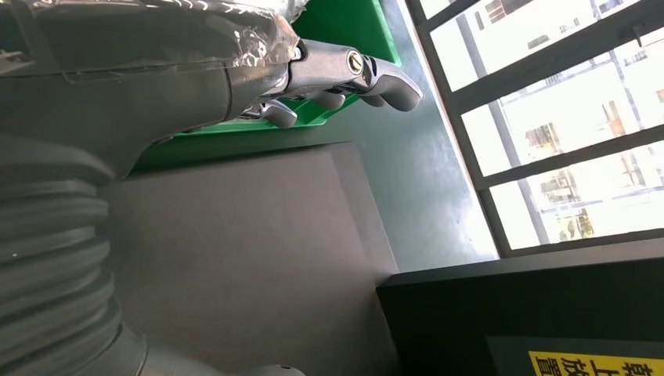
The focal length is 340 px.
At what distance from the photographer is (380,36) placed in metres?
0.301

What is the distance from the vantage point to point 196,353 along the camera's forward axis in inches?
7.01

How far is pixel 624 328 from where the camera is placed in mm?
186

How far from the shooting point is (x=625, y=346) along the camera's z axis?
188mm

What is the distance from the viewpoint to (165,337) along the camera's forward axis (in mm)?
169

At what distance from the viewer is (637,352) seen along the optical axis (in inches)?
7.27

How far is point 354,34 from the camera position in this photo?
12.42 inches
